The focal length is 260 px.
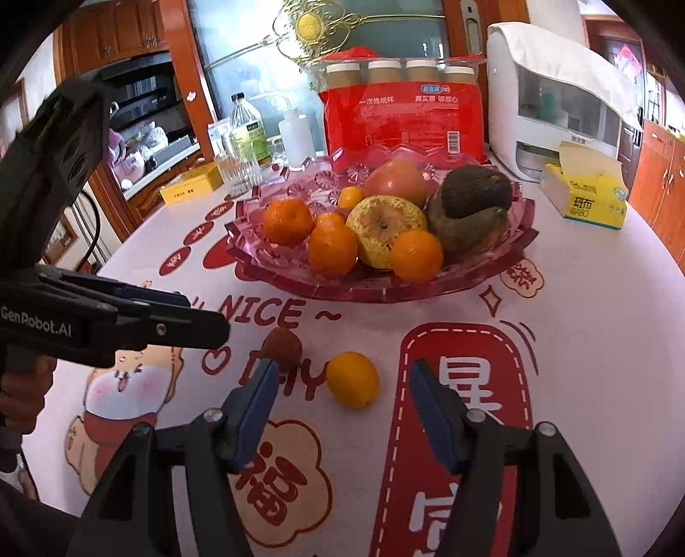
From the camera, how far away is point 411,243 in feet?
0.564

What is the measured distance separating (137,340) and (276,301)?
158 millimetres

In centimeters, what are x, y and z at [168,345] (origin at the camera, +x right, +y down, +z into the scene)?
(-7.8, 2.2, 9.6)

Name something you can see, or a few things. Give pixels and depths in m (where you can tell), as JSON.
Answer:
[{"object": "table", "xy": [600, 342]}, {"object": "small brownish-red fruit", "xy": [282, 345], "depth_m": 0.171}, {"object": "avocado", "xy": [475, 190], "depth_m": 0.164}, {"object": "yellow apple", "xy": [382, 229], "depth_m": 0.202}, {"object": "pink glass fruit plate", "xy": [509, 253]}]

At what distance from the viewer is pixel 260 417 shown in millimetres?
88

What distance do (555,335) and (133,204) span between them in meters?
1.612

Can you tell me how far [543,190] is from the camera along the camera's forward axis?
1.003 feet

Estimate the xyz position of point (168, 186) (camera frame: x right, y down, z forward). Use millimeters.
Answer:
(-449, -277, 518)

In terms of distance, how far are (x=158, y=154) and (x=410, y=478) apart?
1799 mm

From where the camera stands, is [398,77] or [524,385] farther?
[398,77]

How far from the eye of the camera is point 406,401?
6.14 inches

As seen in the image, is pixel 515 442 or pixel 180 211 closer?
pixel 515 442

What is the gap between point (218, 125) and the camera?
52.7 cm

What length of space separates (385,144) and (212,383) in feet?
1.352

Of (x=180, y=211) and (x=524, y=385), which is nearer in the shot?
(x=524, y=385)

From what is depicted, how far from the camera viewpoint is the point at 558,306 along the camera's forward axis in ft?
0.580

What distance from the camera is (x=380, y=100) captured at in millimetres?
324

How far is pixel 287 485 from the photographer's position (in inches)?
5.02
